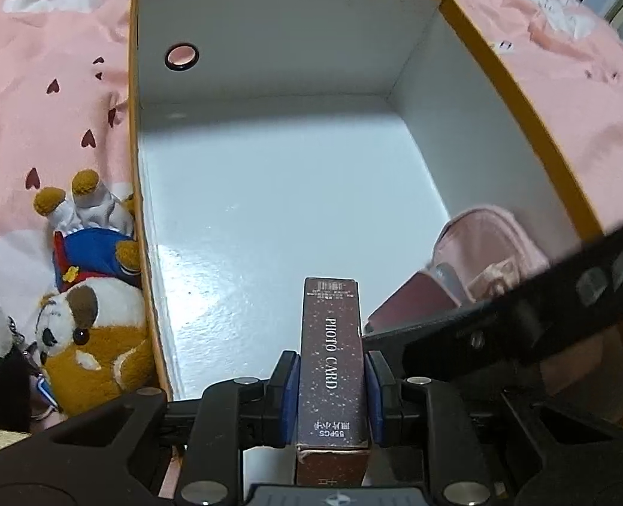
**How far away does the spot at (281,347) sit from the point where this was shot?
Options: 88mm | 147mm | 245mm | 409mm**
245mm

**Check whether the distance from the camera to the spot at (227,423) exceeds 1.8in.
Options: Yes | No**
Yes

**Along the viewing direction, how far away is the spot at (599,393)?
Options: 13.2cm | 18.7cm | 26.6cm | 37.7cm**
18.7cm

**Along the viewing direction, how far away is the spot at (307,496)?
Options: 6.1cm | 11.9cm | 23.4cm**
6.1cm

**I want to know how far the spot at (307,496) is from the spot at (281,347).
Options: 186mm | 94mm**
186mm

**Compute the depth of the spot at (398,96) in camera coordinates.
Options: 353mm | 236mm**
353mm

